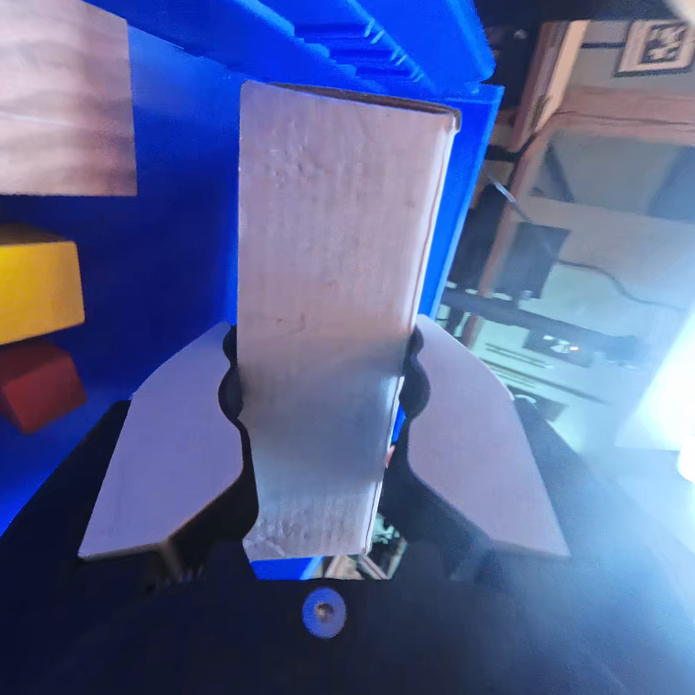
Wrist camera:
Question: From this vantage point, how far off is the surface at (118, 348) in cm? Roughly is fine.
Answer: 15

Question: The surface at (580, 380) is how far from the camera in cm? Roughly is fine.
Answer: 475

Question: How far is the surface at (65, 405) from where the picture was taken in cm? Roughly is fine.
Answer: 12

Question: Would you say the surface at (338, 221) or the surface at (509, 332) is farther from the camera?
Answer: surface at (509, 332)

